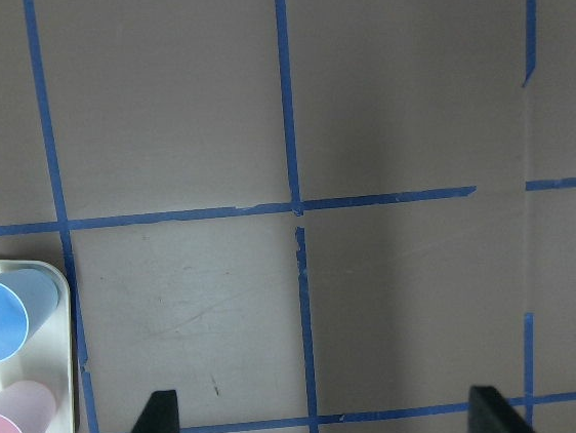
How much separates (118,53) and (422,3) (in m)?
0.299

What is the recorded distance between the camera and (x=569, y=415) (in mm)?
530

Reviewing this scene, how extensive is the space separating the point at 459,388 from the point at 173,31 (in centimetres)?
47.8

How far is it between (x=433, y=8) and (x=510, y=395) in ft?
1.373

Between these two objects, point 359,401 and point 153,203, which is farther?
point 359,401

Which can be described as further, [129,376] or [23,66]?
[129,376]

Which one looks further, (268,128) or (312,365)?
(312,365)

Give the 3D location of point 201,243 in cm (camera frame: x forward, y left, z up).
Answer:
(49.1, 9.0, -2.8)

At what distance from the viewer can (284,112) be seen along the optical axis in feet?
1.562

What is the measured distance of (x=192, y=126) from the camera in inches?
18.70

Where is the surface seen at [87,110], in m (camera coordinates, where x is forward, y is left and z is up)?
(0.470, 0.198, 0.105)

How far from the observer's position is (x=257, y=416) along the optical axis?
0.518 meters

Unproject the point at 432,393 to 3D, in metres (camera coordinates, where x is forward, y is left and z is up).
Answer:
(0.522, -0.159, -0.195)

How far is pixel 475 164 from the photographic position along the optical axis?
19.28 inches

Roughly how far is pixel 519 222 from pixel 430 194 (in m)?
0.099

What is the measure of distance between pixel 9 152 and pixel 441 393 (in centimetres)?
51.9

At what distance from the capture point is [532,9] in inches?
18.57

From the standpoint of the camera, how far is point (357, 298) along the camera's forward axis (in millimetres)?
504

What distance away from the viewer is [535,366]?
0.521m

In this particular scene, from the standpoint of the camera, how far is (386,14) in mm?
467

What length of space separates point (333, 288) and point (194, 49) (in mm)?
279
